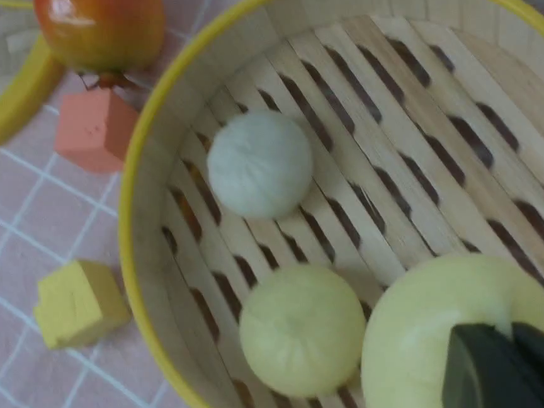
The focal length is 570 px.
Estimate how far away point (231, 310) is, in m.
0.293
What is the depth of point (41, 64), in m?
0.380
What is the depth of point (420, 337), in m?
0.117
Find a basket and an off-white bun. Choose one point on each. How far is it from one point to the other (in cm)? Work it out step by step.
Basket: at (446, 99), depth ≈ 28.9 cm
Off-white bun: at (261, 157), depth ≈ 28.2 cm
Difference in the image plane ≈ 9.8 cm
Depth difference = 28.9 − 28.2 = 0.7 cm
Total distance = √(difference in the image plane² + depth difference²) = √(9.8² + 0.7²) = 9.8 cm
